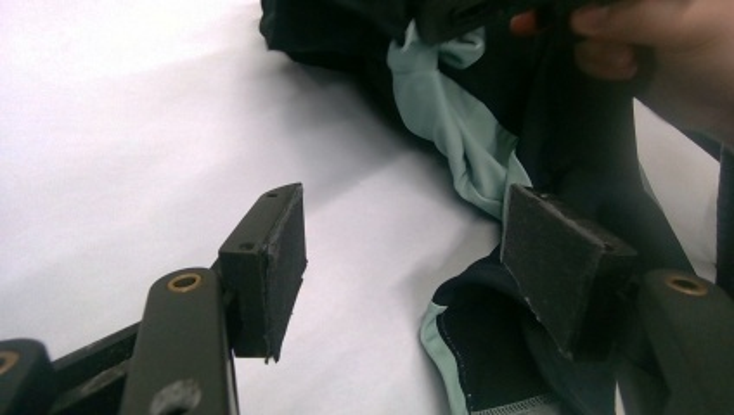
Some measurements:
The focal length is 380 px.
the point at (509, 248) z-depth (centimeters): 10
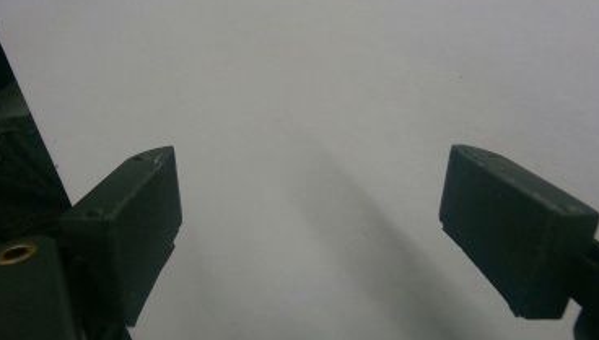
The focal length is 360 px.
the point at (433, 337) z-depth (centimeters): 12
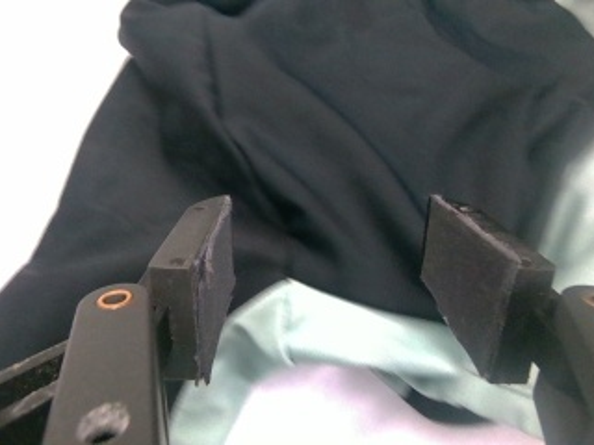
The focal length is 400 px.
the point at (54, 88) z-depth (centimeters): 19
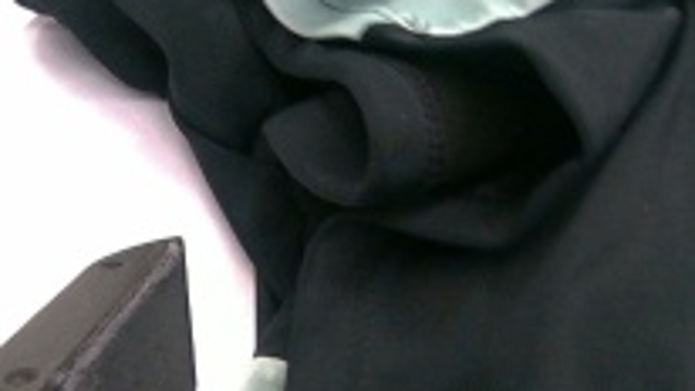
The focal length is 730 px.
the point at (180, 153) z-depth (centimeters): 20
